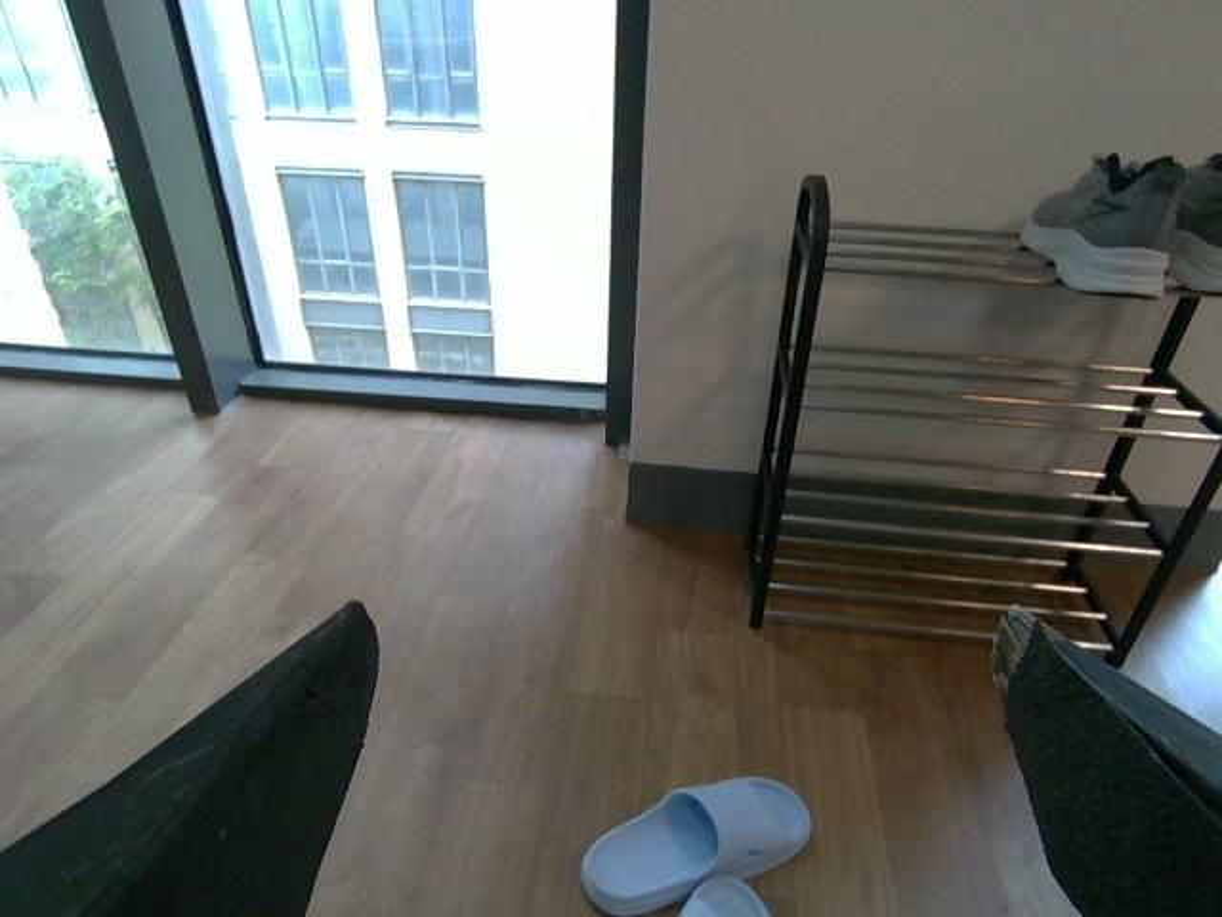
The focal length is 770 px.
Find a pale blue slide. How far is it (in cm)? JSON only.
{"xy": [739, 826], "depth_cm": 65.4}
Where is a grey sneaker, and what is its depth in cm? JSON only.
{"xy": [1104, 230], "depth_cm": 64.5}
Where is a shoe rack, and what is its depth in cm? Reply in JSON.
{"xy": [1058, 539], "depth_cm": 102.5}
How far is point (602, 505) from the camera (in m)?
1.152
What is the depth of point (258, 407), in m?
1.435
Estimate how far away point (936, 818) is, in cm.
71.6
